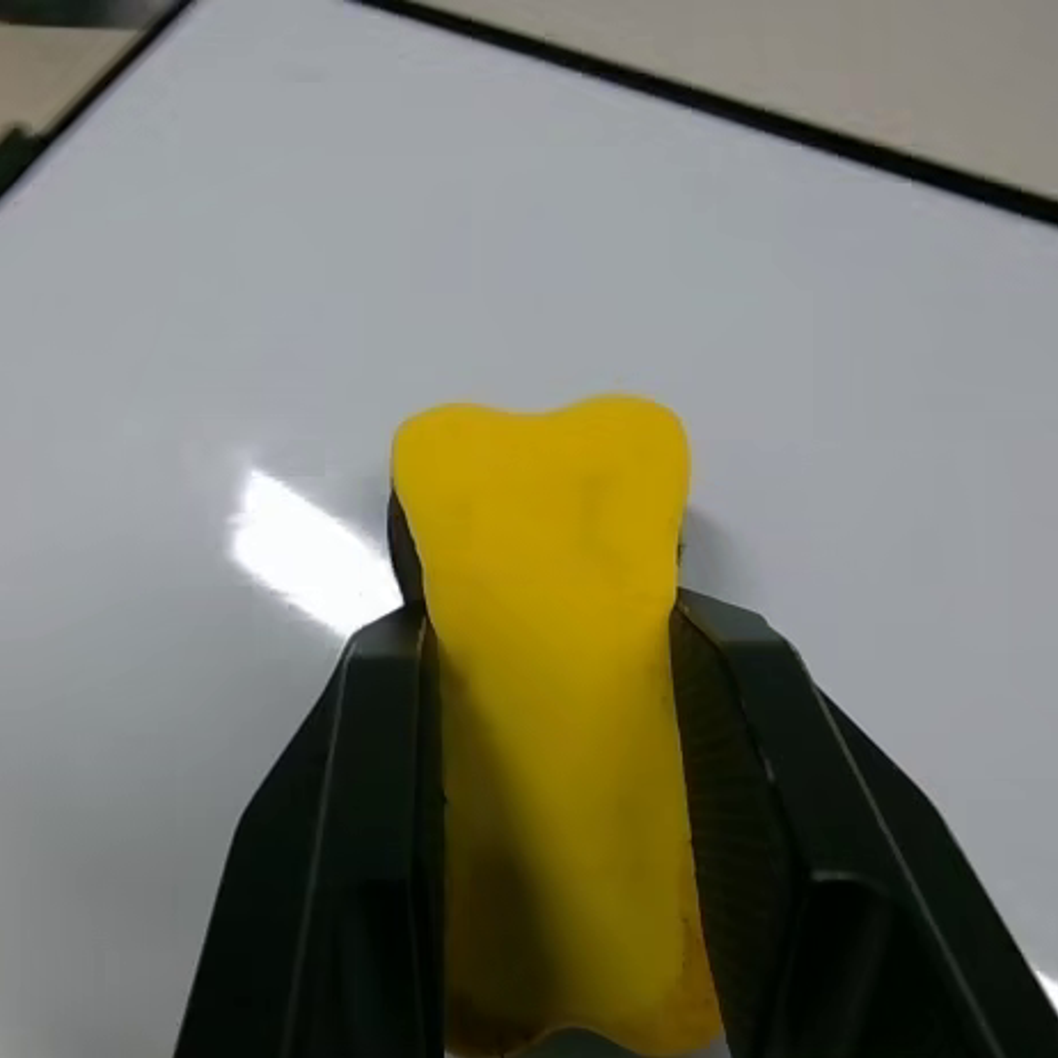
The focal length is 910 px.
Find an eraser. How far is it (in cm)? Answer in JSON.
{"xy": [543, 502], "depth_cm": 9.9}
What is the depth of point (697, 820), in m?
0.084
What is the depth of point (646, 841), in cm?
8.7
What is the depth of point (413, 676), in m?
0.078
